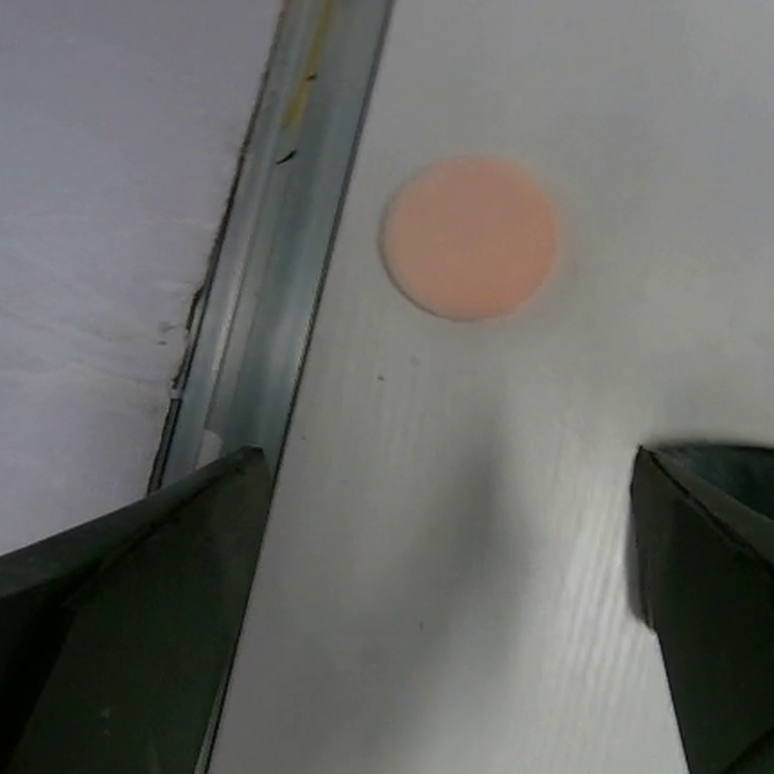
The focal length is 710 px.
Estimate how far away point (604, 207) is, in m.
0.25
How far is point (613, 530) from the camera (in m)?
0.24
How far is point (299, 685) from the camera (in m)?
0.23
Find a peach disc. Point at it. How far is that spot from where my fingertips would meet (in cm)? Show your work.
Where the fingertips would meet: pixel (448, 466), depth ≈ 14.9 cm
Peach disc: pixel (471, 237), depth ≈ 24.4 cm
Ahead = object depth − fingertip depth = 24.4 − 14.9 = 9.5 cm
Right of the fingertips ≈ 0.4 cm
Down from the fingertips ≈ -6.8 cm
Distance = √(ahead² + right² + down²) = √(9.5² + 0.4² + (-6.8)²) = 11.7 cm
